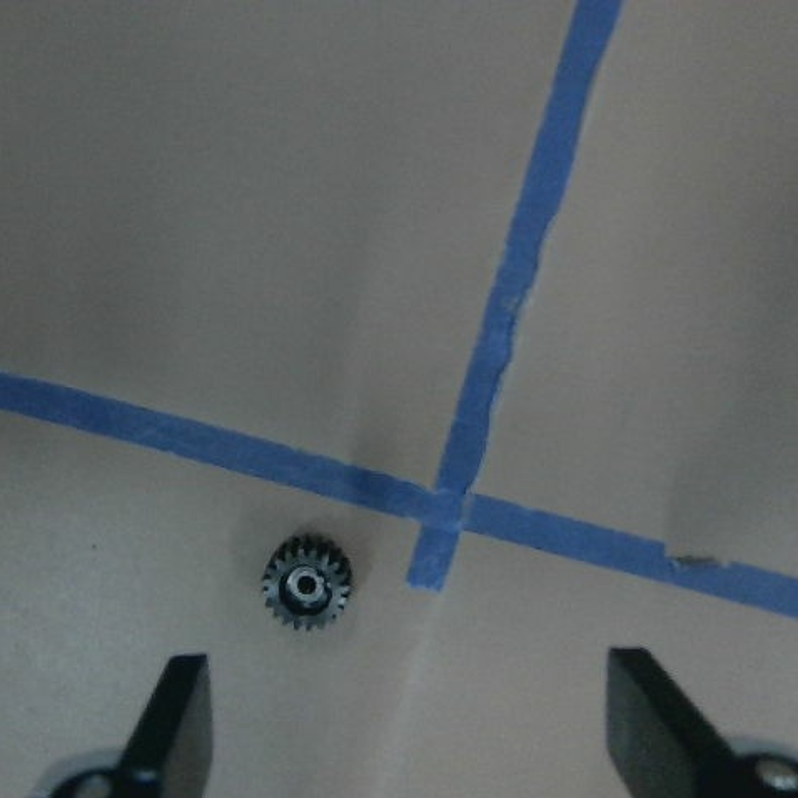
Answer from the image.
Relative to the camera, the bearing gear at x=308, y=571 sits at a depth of 19.3 cm.
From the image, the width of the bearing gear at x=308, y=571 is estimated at 2.3 cm.
